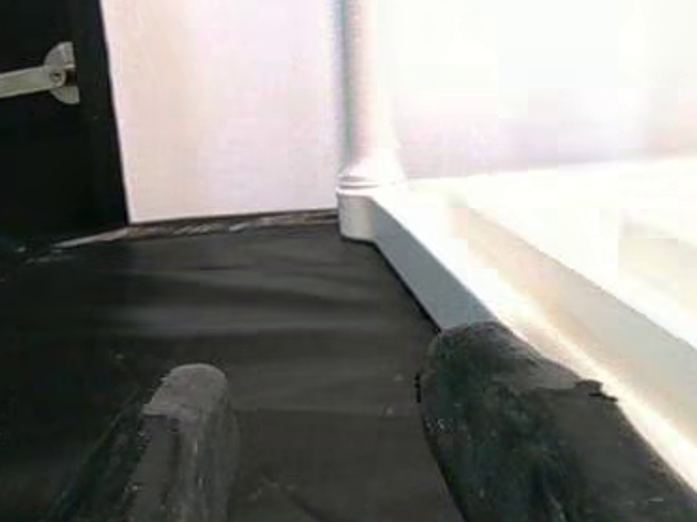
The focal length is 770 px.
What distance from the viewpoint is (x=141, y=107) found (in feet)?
2.232

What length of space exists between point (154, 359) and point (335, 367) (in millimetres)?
84

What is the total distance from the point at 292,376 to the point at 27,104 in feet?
1.826

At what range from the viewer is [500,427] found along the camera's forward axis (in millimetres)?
78

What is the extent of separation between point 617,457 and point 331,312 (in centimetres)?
33.7

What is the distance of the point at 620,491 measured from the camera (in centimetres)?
6.5

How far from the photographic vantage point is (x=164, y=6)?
65.3 centimetres

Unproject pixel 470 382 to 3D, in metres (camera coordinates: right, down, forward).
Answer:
(0.014, 0.014, 0.089)

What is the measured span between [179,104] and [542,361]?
62.5cm

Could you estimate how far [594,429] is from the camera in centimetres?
7.2

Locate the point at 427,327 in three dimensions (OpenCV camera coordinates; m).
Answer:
(0.037, 0.032, 0.378)

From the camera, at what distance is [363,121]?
574 millimetres

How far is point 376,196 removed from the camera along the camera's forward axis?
0.514 meters

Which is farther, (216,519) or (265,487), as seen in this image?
(265,487)

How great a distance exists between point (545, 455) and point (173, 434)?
35 mm

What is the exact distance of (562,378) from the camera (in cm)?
8.2

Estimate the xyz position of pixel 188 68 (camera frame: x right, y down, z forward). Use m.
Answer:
(-0.139, -0.166, 0.661)

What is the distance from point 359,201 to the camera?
1.714 ft
